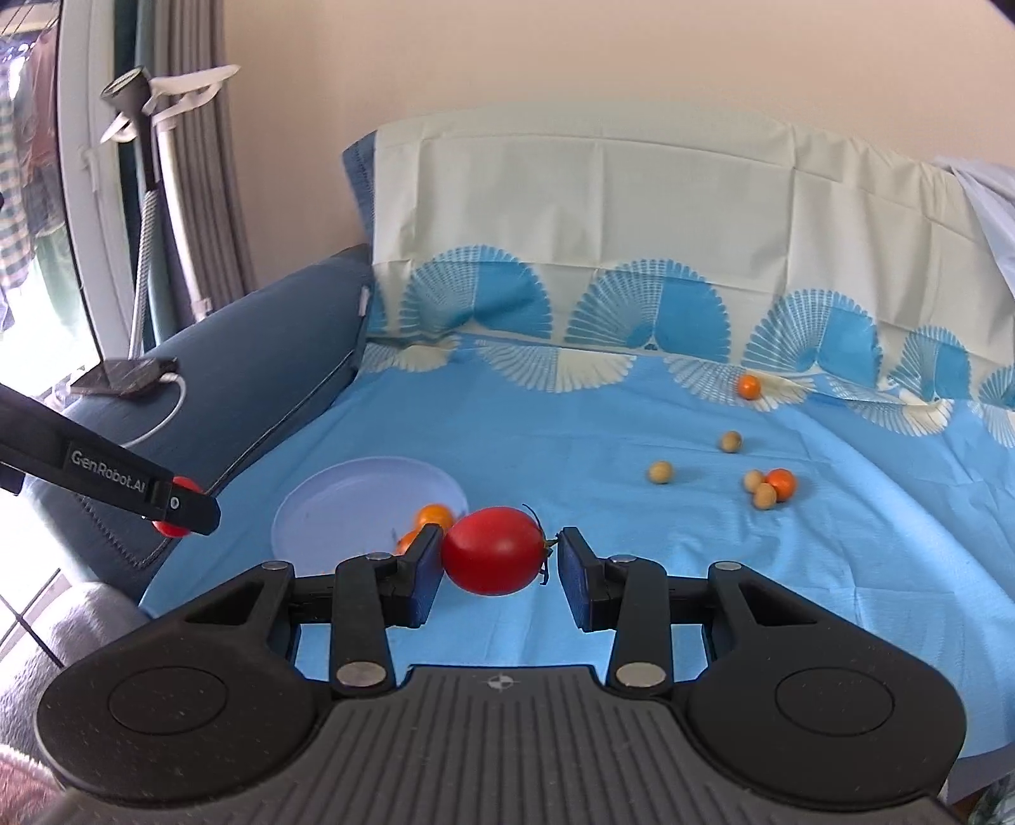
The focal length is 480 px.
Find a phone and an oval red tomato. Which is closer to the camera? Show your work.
Phone: at (118, 376), depth ≈ 39.5 cm
Oval red tomato: at (495, 551), depth ≈ 12.4 cm
Depths: 12.4 < 39.5
Answer: oval red tomato
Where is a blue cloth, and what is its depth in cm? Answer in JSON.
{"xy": [896, 531], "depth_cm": 38.4}
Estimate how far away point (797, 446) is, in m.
0.526
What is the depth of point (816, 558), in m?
0.379
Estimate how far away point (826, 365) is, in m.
0.650
